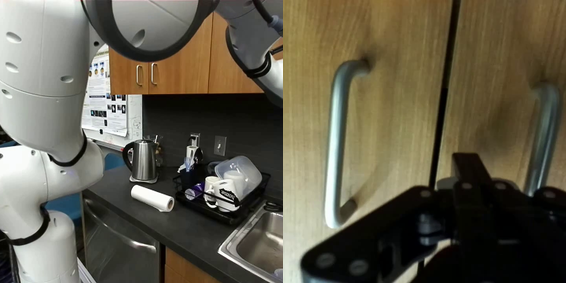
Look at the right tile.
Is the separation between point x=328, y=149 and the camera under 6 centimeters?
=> nope
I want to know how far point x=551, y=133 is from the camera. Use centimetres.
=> 14.3
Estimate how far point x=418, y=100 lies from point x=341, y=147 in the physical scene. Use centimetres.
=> 5.6
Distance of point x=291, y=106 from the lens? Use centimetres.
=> 19.3
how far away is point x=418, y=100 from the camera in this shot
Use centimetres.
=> 18.2
